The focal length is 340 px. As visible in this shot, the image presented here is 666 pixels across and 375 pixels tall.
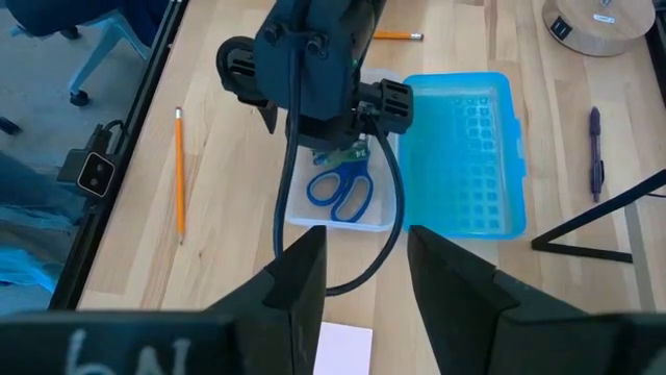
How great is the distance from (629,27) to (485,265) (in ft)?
1.958

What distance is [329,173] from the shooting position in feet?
1.394

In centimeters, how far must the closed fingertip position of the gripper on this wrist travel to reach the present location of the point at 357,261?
29.2

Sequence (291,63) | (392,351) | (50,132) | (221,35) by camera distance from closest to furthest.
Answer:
(291,63) → (392,351) → (221,35) → (50,132)

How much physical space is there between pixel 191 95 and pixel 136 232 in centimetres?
20.1

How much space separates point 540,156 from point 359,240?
10.36 inches

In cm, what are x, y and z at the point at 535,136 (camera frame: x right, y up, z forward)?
(27.4, 6.8, 45.0)

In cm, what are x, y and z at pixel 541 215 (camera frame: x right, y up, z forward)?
(25.8, -3.3, 41.2)

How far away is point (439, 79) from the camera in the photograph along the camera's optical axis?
1.501 ft

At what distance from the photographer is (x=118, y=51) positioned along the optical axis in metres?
1.486

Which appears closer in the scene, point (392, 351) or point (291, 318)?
point (291, 318)

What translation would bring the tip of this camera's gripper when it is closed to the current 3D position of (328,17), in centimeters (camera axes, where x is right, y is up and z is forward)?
(-1.1, 10.7, 6.8)

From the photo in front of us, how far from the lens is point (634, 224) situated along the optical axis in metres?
0.262

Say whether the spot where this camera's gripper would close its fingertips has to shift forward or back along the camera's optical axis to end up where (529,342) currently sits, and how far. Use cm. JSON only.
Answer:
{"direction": "back", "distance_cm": 5.7}

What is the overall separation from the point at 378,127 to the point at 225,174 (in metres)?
0.214

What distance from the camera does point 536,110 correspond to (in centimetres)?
46.4

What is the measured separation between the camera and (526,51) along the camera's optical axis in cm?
50.1

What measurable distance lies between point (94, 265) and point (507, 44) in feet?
2.076

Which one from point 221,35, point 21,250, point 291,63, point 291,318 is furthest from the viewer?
point 21,250

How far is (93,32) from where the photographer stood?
1526 millimetres

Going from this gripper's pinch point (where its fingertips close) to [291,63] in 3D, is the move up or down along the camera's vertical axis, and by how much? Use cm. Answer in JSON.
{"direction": "up", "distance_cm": 9.0}

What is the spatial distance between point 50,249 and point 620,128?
136.5 centimetres

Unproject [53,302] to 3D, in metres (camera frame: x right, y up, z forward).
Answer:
(-0.307, -0.128, 0.374)

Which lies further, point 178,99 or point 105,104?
point 105,104

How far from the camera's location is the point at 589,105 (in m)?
0.467

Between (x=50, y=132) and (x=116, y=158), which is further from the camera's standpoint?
(x=50, y=132)

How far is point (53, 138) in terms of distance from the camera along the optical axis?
52.33 inches
